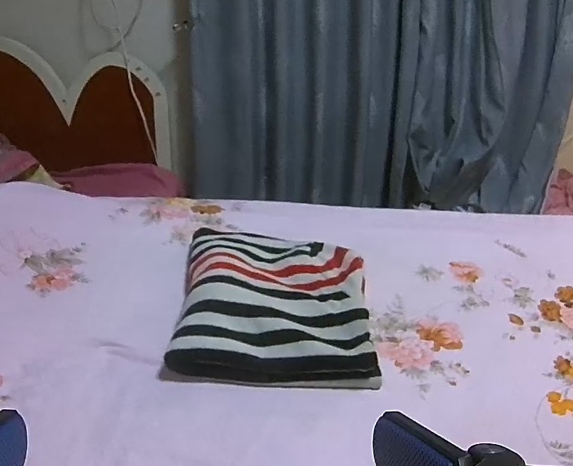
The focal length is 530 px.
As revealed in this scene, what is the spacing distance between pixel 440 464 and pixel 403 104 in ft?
6.034

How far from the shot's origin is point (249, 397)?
472 millimetres

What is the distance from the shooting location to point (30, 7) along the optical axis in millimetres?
1696

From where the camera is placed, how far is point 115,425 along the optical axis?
0.421m

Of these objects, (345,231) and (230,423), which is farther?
(345,231)

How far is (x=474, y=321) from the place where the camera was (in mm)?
611

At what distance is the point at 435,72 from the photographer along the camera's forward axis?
1.797m

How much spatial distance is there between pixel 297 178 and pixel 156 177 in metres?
0.507

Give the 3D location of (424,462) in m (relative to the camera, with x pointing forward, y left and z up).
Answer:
(0.111, -0.033, -0.051)

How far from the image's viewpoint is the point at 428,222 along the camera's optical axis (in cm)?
88.0

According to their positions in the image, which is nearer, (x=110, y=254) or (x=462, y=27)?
(x=110, y=254)

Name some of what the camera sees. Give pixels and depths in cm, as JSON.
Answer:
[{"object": "pink floral bedsheet", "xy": [96, 422], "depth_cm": 42.3}, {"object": "red headboard", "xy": [32, 103], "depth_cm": 179.6}, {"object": "striped garment", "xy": [273, 304], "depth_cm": 57.6}]

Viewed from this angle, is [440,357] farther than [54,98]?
No

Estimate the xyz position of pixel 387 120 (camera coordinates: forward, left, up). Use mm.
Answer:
(1880, -371, 411)

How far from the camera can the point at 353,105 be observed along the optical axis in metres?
1.849

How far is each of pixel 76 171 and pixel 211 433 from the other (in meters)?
1.685

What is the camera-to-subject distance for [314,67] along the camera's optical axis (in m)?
1.791

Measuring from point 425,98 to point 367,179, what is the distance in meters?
0.374
